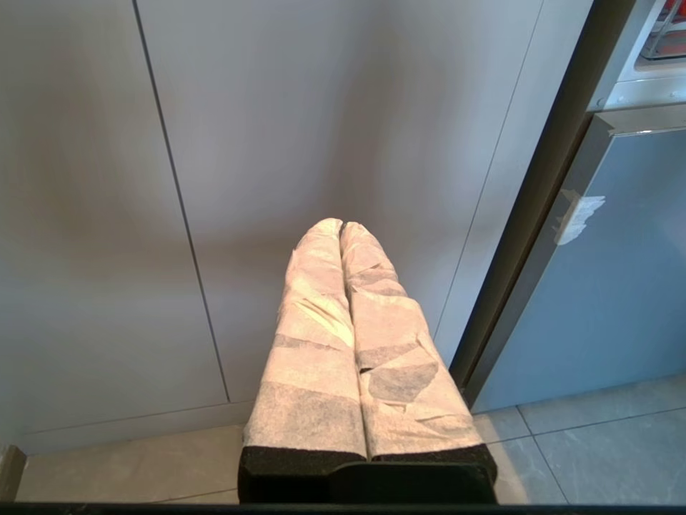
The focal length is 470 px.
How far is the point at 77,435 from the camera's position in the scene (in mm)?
1005

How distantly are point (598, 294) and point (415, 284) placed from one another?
335mm

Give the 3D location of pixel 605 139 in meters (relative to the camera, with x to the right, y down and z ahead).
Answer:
(0.343, -0.155, 0.656)

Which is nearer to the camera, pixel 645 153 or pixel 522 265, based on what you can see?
pixel 645 153

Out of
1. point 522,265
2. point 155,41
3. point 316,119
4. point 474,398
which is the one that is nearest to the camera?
point 155,41

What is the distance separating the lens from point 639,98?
69.1cm

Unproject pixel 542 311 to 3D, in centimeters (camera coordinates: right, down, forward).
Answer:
(36.6, 10.0, 91.4)

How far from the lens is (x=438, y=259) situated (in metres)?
0.862

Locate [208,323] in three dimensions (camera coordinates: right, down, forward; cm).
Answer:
(-24.7, 11.9, 83.5)

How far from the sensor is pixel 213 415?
3.543 ft

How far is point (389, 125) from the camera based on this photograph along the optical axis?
24.95 inches

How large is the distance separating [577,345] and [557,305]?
200 mm

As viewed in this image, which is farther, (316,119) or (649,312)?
(649,312)

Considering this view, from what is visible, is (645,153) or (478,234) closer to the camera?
(645,153)

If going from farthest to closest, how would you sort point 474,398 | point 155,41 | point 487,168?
point 474,398 > point 487,168 > point 155,41

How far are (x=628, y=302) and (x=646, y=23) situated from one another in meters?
0.539

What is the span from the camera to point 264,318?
86.2 cm

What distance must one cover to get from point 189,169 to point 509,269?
2.004 feet

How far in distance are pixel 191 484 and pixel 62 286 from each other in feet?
1.920

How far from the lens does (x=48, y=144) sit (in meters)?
0.525

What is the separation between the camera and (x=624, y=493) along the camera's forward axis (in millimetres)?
1114

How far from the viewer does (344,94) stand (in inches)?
22.95

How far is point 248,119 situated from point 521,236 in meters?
0.530
